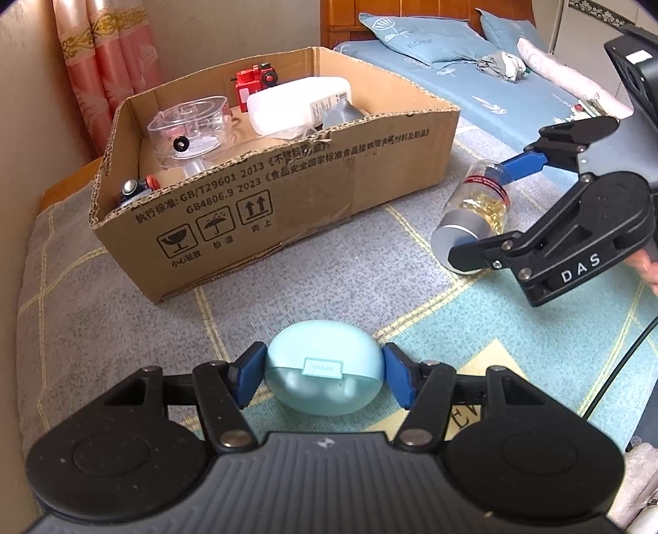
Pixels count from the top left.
What is the depth value of the cardboard box at (288, 197)? The camera sees the cardboard box at (288, 197) at a depth of 17.5 centimeters.
What is the depth value of the pale blue egg-shaped earbud case at (323, 386)? The camera sees the pale blue egg-shaped earbud case at (323, 386) at a depth of 12.6 centimeters.
What is the depth value of the spot at pixel (312, 91)? The camera sees the spot at pixel (312, 91) at a depth of 23.9 centimeters.
What is the depth value of the spot at pixel (162, 344)? The camera sees the spot at pixel (162, 344) at a depth of 16.4 centimeters.
What is the depth value of the spot at pixel (536, 321)? The camera sees the spot at pixel (536, 321) at a depth of 17.5 centimeters.
